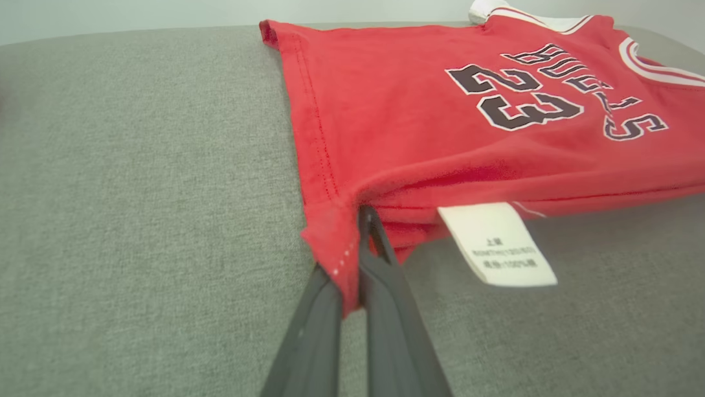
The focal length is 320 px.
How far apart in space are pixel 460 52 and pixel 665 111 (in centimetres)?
19.1

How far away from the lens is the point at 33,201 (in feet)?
0.53

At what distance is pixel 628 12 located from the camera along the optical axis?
0.69 metres

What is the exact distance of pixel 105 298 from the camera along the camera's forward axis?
135 mm

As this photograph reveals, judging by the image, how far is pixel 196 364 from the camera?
4.91 inches

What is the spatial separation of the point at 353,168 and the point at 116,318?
0.14m

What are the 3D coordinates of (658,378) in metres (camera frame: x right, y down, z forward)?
(0.147, 0.087, 0.141)

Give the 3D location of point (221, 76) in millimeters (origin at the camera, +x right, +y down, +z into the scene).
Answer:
(-107, -100, 255)

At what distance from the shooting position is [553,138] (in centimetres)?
21.7

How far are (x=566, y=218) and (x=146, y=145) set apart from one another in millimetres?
264

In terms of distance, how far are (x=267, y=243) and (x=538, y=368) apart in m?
0.14

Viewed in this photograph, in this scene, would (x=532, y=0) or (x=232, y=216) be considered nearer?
(x=232, y=216)

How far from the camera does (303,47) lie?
0.28m

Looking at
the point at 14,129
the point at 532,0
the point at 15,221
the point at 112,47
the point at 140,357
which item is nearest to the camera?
the point at 140,357

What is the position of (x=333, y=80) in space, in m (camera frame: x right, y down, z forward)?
(-0.016, -0.096, 0.257)

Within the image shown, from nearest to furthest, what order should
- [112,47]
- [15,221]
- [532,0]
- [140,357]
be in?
[140,357] → [15,221] → [112,47] → [532,0]

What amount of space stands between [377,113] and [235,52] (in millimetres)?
155

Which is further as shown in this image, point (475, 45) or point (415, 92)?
point (475, 45)

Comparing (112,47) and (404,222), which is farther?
(112,47)

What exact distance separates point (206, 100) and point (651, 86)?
416mm

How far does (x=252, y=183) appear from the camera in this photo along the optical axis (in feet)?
0.59

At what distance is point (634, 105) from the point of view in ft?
0.89

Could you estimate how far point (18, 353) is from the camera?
4.65 inches
